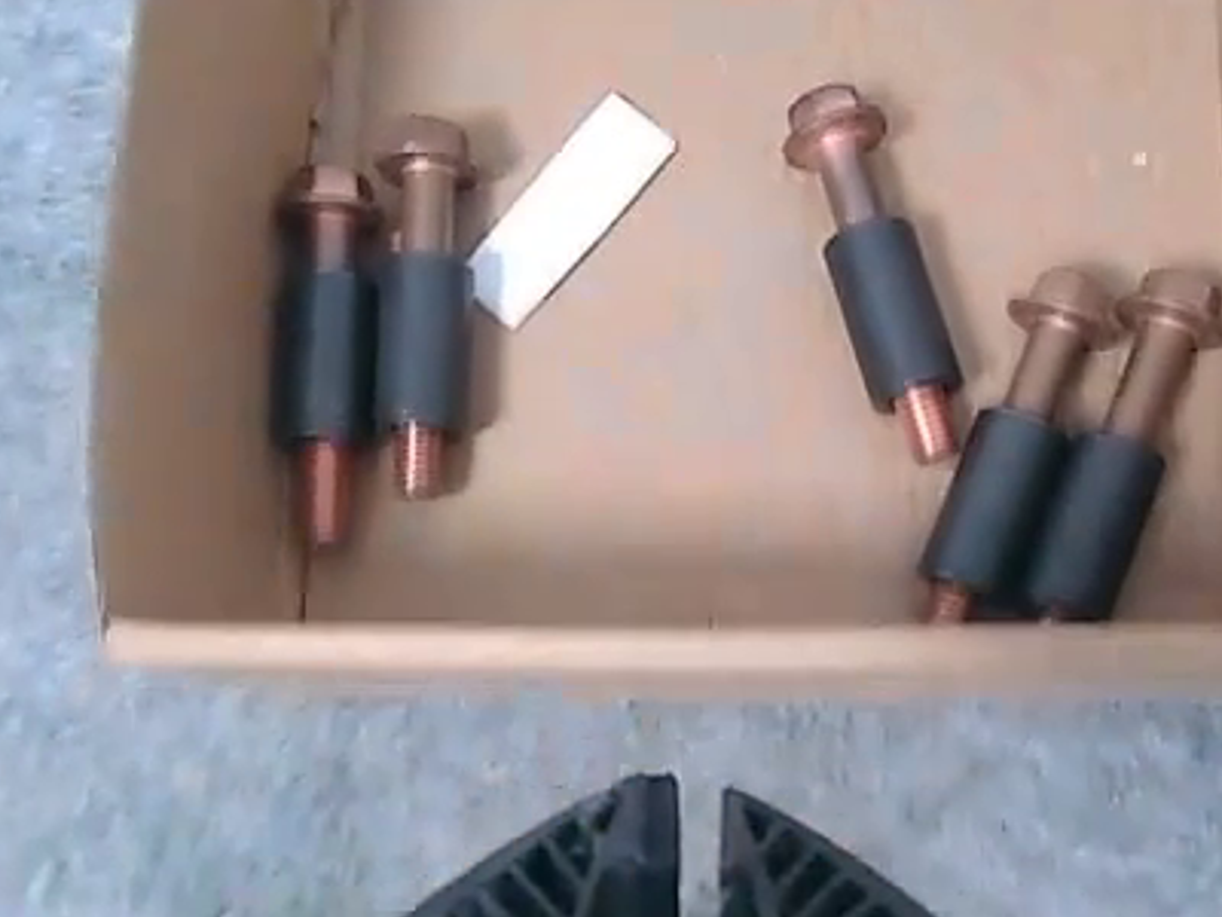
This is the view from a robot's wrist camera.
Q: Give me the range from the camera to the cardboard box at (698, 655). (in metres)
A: 0.20 metres.
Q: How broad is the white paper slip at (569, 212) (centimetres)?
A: It measures about 2 centimetres.
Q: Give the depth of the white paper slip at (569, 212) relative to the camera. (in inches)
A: The camera is 11 inches from the white paper slip at (569, 212).
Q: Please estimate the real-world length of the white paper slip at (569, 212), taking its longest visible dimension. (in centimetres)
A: around 5 centimetres
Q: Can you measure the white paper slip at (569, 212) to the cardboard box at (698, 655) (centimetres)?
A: Straight line: 13 centimetres.
